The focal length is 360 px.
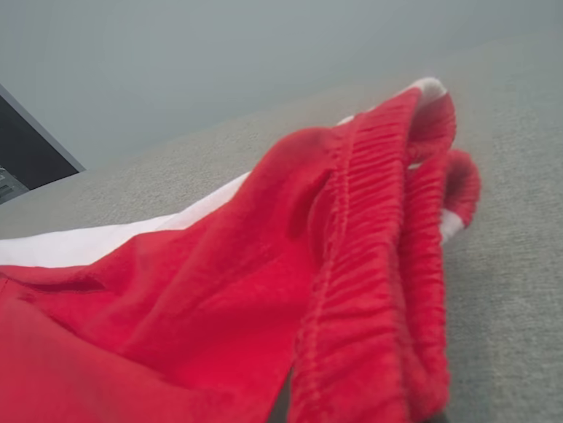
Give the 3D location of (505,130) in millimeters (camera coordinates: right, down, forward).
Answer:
(109, -41, 164)

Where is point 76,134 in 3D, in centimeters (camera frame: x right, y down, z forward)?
(-39.3, -14.4, 80.7)

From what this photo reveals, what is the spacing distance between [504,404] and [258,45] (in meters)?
0.605

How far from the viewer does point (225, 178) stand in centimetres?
26.0

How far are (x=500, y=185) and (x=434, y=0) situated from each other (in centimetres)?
46.3

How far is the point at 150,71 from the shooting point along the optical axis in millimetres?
677

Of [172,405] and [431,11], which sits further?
[431,11]

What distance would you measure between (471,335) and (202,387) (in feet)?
0.305

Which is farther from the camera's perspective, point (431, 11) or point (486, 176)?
point (431, 11)

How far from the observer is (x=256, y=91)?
0.650 meters

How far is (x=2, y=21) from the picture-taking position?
0.678m

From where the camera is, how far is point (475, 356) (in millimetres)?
97

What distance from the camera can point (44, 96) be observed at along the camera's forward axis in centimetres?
76.0

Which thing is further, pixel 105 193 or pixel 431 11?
pixel 431 11

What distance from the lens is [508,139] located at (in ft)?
0.522

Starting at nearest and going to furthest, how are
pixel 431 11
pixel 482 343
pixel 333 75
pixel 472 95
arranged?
pixel 482 343 → pixel 472 95 → pixel 431 11 → pixel 333 75

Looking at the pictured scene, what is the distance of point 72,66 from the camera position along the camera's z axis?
70.4cm

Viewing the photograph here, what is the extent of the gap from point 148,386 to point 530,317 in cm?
13.3

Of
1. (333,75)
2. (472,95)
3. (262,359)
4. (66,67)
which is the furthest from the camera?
(66,67)

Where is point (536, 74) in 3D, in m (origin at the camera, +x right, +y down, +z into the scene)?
(0.144, -0.080, 0.191)

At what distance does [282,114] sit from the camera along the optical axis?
0.314 metres

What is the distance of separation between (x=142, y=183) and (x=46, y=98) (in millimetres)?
557

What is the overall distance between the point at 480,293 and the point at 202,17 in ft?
1.976
